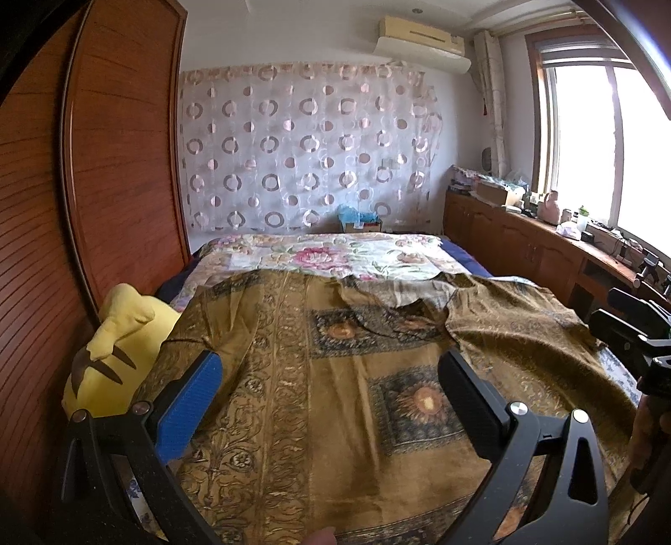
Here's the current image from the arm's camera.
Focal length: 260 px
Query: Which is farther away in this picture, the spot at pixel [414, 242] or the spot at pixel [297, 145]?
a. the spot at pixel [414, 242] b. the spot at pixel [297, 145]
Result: b
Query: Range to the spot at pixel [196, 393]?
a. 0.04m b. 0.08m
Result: b
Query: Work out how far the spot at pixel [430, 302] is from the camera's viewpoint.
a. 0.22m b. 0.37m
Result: b
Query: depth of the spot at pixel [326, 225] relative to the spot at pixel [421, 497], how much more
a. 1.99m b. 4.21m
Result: a
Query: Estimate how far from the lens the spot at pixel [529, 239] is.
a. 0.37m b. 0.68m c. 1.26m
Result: c
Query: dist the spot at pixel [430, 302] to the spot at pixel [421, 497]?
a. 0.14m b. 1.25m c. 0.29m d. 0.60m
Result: c
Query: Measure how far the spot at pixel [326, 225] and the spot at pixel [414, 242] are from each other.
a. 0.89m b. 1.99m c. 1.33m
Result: a
